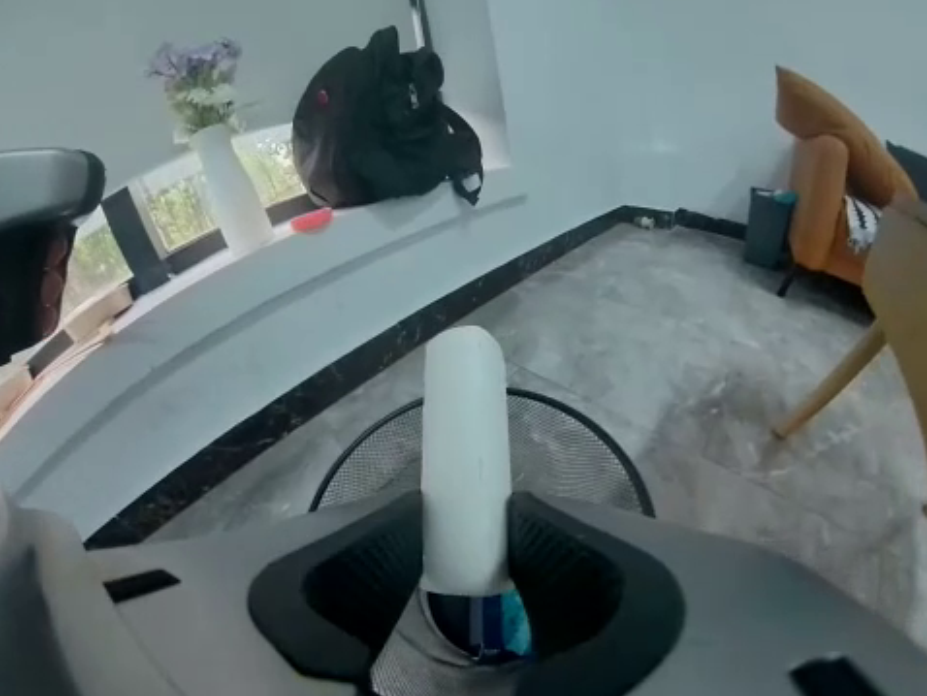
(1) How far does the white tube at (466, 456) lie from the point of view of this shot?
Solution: Its depth is about 10.9 cm.
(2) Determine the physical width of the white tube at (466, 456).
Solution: 3.4 cm, roughly.
